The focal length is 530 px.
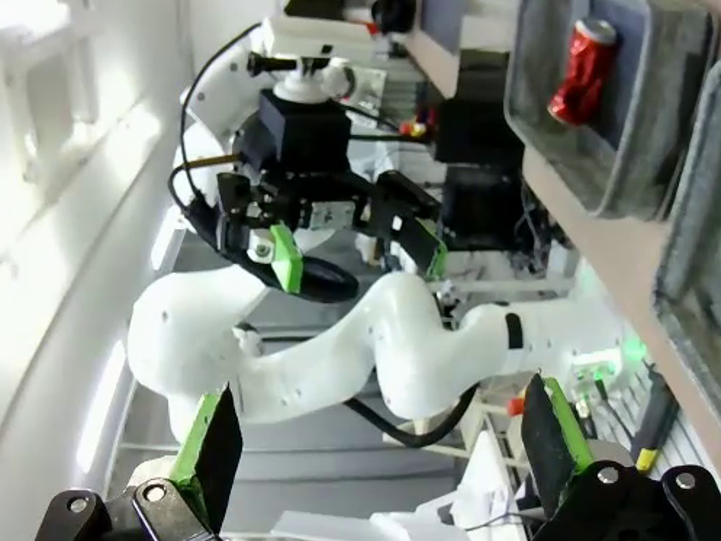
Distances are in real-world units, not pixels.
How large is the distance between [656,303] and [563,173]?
0.687ft

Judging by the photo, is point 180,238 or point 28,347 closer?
point 28,347

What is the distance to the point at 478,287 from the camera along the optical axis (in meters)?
2.222

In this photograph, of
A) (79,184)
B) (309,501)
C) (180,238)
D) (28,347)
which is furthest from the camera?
(180,238)

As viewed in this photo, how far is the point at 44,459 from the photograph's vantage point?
2.262 meters

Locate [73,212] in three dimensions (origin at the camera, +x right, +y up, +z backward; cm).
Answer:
(-163.1, 32.5, -273.2)

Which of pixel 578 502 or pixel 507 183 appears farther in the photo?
pixel 507 183

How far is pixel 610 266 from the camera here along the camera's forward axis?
59.2cm

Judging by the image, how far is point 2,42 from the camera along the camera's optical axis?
6.152 ft

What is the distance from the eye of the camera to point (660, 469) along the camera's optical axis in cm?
65.3

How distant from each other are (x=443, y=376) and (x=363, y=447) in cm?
281.1

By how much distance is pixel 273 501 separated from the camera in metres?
3.004

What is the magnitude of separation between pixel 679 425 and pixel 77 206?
3046mm

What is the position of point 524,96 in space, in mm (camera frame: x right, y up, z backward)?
(221, 231, -667)

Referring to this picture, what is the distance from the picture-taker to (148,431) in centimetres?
310.8

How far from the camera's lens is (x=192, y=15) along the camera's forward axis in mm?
5135

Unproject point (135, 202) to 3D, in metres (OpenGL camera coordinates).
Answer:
(-1.731, 0.522, -3.860)

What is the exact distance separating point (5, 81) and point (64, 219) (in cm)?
89.1

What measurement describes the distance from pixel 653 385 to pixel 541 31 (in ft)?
1.620

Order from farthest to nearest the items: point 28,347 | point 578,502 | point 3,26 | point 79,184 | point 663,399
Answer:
1. point 79,184
2. point 28,347
3. point 3,26
4. point 663,399
5. point 578,502

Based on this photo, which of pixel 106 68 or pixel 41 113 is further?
pixel 106 68

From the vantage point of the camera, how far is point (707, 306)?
0.396 metres

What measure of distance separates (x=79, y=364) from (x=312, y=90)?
3009 mm
